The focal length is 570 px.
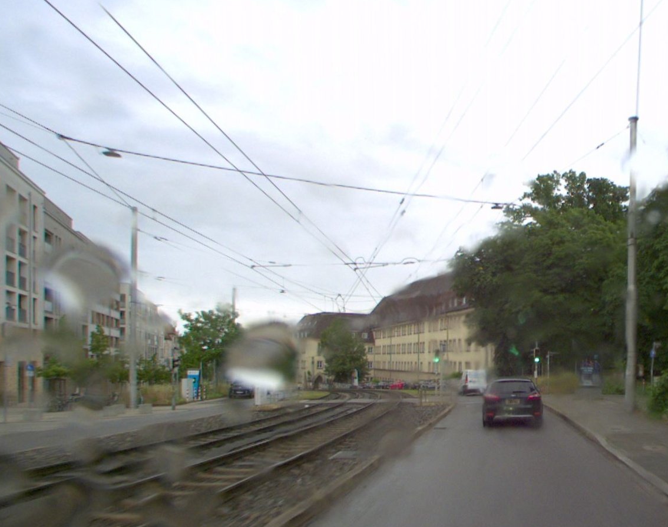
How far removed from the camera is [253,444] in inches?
499

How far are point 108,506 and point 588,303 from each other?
4593 centimetres

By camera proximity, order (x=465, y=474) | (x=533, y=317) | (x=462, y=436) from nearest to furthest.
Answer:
(x=465, y=474), (x=462, y=436), (x=533, y=317)

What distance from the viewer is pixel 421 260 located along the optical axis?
785 inches

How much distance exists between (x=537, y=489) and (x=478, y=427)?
8.48 metres

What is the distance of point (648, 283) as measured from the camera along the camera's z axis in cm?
3809

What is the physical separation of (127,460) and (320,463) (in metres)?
5.39

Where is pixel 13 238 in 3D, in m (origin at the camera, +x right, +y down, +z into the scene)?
(-25.79, -1.36, 59.73)

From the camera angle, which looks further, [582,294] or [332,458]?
[582,294]

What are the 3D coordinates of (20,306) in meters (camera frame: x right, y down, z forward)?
(-26.62, 4.48, 61.54)

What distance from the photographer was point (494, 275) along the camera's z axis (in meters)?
55.1

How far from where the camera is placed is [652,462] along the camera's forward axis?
7751 mm

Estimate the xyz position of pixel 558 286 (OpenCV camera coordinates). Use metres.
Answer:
(20.05, 1.53, 48.53)

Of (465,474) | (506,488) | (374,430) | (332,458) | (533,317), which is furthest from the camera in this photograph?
(533,317)

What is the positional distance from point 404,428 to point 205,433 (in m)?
6.25

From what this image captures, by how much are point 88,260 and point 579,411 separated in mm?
78792

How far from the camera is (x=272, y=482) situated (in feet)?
27.4

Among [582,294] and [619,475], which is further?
[582,294]

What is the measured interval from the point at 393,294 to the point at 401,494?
3112 centimetres

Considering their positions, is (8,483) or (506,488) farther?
(8,483)

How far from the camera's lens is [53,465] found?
12.1 metres

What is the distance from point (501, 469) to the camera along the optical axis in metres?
8.23

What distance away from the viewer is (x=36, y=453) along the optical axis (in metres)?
14.2
